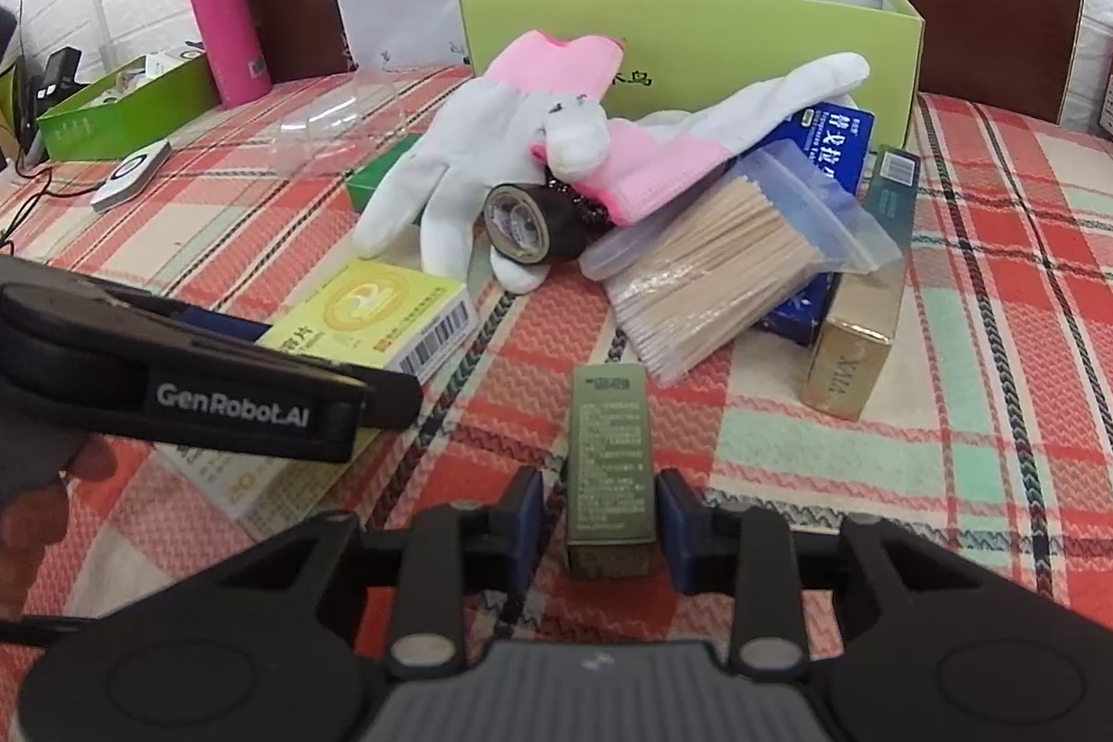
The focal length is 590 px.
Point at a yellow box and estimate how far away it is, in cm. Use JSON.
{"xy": [372, 306], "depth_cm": 20.9}
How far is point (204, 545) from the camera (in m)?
0.16
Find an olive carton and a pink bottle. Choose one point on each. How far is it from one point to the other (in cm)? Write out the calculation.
Olive carton: at (611, 466), depth ~ 13.6 cm
Pink bottle: at (223, 29), depth ~ 48.0 cm
Difference across the image ~ 54.1 cm
Depth difference = 48.0 - 13.6 = 34.4 cm
Straight-line distance = sqrt(difference across the image**2 + depth difference**2) = sqrt(54.1**2 + 34.4**2) = 64.1 cm
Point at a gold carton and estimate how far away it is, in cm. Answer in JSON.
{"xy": [848, 363], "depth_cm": 17.1}
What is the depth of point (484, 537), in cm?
9.4
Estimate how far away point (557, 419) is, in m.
0.19
